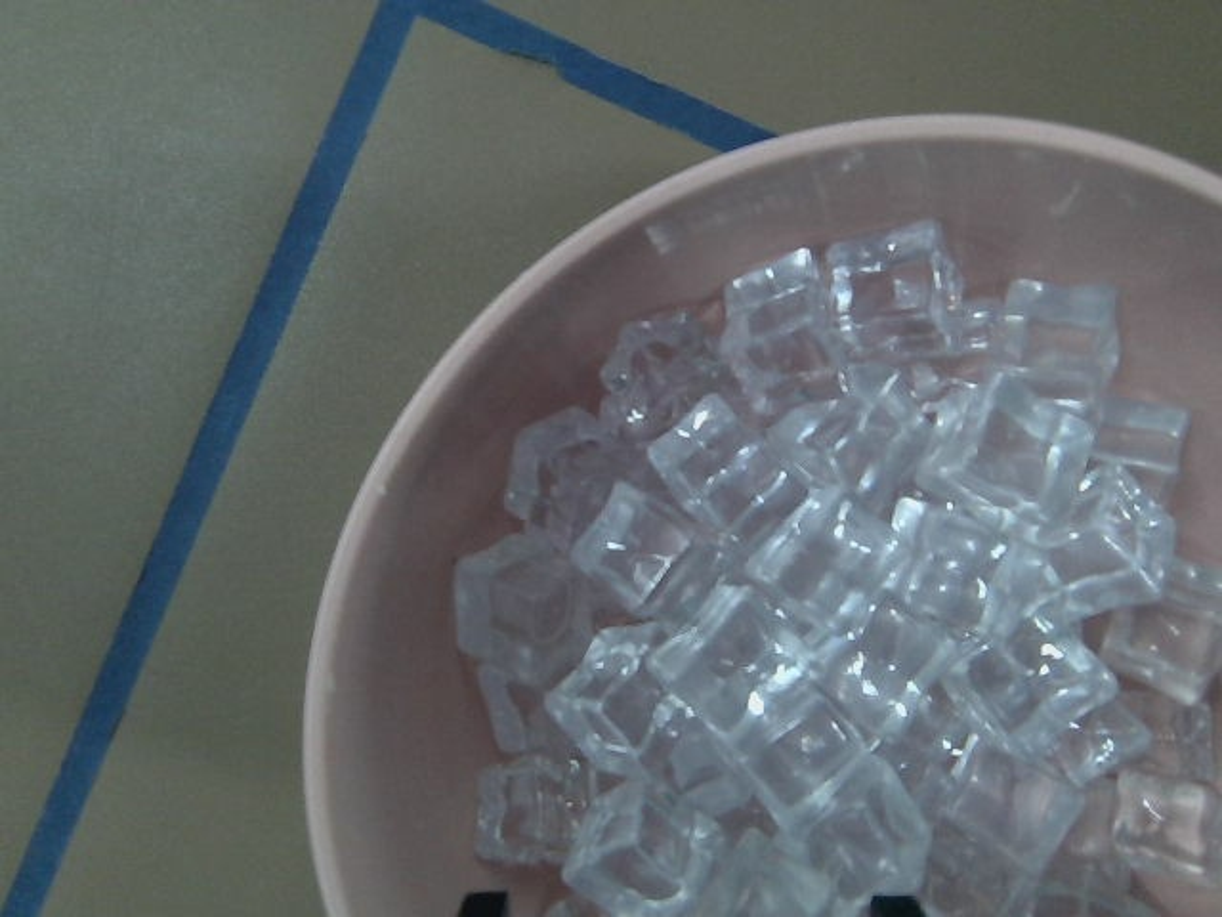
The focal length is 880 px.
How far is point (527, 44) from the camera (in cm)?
23.0
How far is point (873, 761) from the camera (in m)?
0.178
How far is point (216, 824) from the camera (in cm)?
24.0
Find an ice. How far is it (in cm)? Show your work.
Pixel: (646, 849)
Opposite edges: (581, 823), (704, 885)
Apparent size = √((704 - 581)² + (885 - 823)²) = 138 px
Actual size ≈ 2.8 cm
Depth = focal length · actual size / apparent size = 880 · 2.8 / 138 = 17.9 cm
